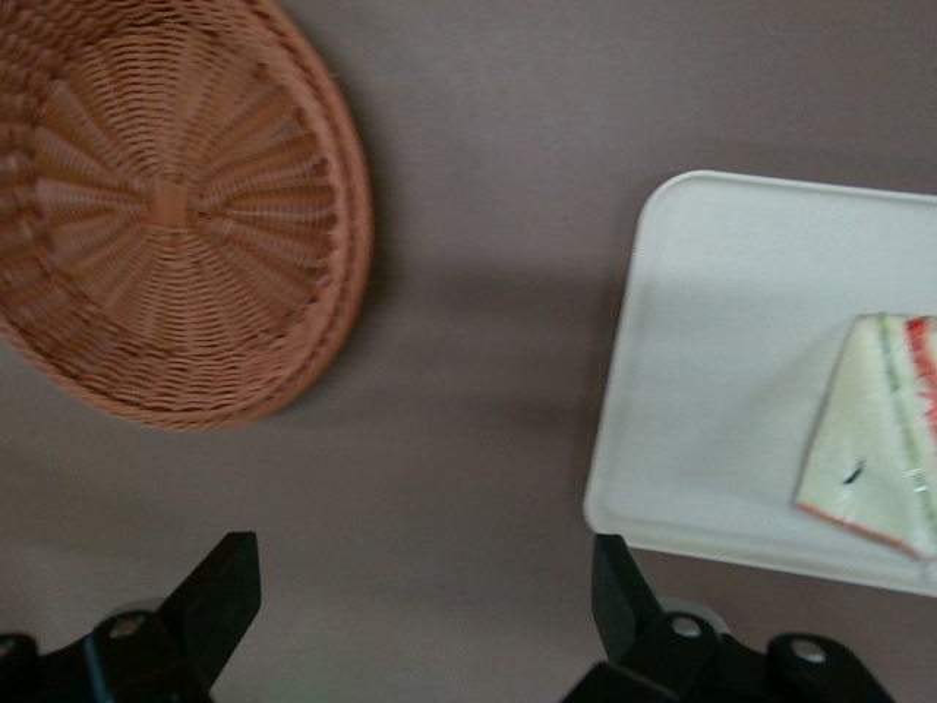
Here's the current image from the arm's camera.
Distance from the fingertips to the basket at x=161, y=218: 335 millimeters.
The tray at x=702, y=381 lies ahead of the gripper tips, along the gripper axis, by 222 millimeters.
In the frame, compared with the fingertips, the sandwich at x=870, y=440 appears higher.
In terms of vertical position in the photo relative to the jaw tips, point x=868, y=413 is further up.
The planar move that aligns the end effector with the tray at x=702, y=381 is 169 millimeters right and 0 millimeters up.
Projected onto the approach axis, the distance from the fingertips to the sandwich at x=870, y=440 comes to 198 millimeters.
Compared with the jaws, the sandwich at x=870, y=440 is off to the right.
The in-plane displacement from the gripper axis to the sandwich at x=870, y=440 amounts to 272 millimeters right and 34 millimeters down.
